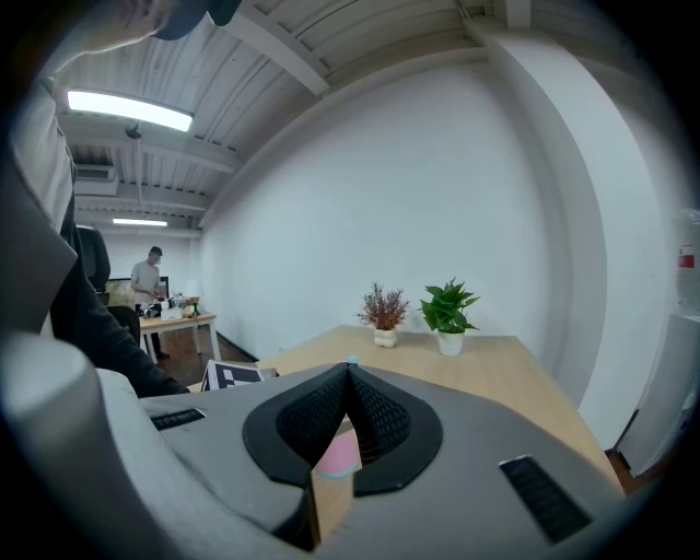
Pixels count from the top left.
Of the point at (313,428) and the point at (224,334), which has the smaller depth?
The point at (313,428)

Of the point at (354,213) and the point at (260,174), which has the smaller depth?
The point at (354,213)

Of the point at (387,260) and the point at (296,196), which has the smaller depth?
The point at (387,260)

Need depth of the point at (441,328) from the camera. No need to be exact.
About 594 millimeters

